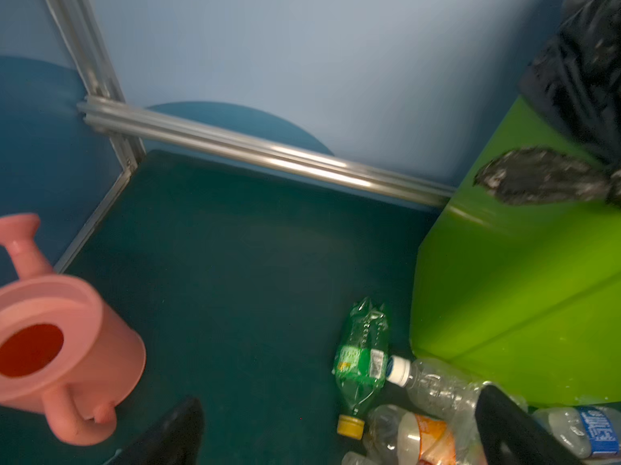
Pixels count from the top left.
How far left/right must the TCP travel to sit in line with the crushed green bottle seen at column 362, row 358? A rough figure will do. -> right: 4cm
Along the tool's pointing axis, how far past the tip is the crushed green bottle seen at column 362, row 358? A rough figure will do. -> 19cm
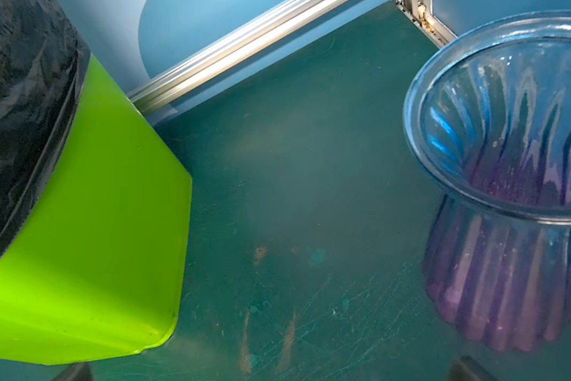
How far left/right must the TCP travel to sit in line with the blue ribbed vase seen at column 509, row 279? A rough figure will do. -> right: 14cm
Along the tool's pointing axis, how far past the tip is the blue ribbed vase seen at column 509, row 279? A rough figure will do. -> 9cm
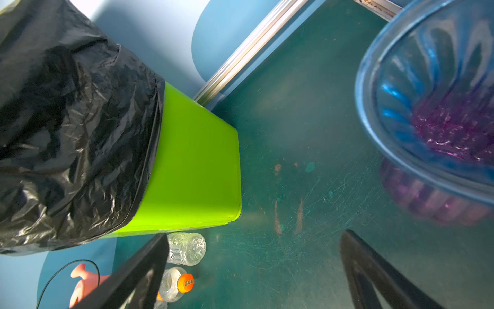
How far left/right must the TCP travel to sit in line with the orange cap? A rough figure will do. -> left: 13cm
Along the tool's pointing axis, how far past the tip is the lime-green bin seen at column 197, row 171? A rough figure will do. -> 20cm
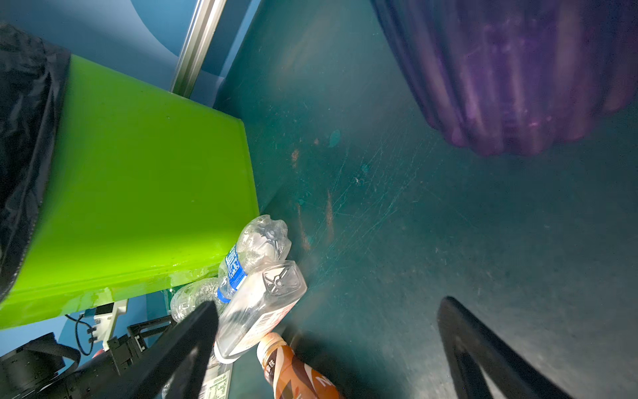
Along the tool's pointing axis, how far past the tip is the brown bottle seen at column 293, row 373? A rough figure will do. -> 6cm
